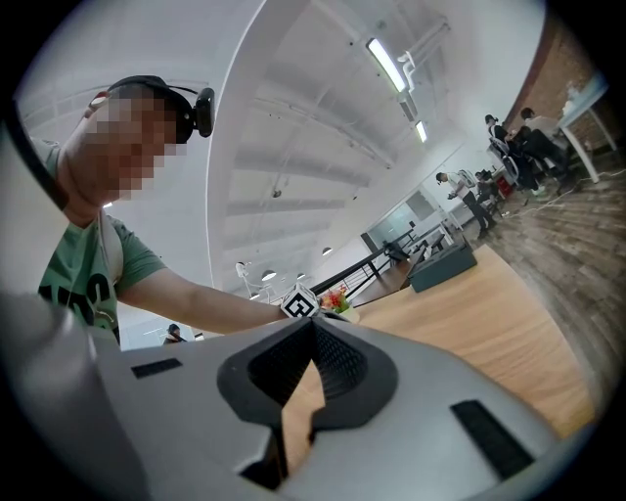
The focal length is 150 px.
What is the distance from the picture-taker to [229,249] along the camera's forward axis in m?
4.524

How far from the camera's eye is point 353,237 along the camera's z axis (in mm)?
7105

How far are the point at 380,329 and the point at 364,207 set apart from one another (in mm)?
6631

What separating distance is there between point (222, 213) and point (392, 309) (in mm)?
1727

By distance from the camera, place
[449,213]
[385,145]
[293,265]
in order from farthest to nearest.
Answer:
[293,265], [449,213], [385,145]

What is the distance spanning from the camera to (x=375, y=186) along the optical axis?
5.704 meters

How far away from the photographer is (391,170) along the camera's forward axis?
16.522 feet

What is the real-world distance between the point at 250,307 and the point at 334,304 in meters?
0.377

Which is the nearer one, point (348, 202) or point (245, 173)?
point (245, 173)

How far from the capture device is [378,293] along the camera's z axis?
0.968 meters

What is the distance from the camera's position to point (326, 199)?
551.8 cm

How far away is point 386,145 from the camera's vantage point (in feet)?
12.232

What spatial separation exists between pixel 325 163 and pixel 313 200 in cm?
163.1

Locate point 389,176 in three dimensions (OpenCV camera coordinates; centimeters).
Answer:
(301.9, -284.8, 517.9)

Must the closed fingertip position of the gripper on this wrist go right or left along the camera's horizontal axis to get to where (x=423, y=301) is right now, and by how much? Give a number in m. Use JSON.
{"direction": "right", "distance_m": 0.357}

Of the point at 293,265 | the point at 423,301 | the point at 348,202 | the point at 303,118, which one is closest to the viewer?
the point at 423,301

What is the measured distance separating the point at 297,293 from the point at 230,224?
4084 mm

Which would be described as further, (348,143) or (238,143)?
(348,143)

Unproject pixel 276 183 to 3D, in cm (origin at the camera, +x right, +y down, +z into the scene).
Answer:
(-87.3, -148.8, 318.7)

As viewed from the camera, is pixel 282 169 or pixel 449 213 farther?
pixel 449 213

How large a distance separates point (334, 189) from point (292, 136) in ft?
9.571

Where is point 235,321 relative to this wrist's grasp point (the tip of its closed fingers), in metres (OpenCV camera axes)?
(-0.178, 0.120, 0.194)

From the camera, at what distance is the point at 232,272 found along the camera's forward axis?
18.541 feet

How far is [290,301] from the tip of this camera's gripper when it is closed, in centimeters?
22.8

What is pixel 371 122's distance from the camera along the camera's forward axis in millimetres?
2730

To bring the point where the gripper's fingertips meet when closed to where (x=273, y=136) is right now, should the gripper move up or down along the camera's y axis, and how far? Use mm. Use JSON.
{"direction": "up", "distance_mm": 2130}

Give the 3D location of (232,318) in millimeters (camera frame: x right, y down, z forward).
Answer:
(-191, 165, 299)
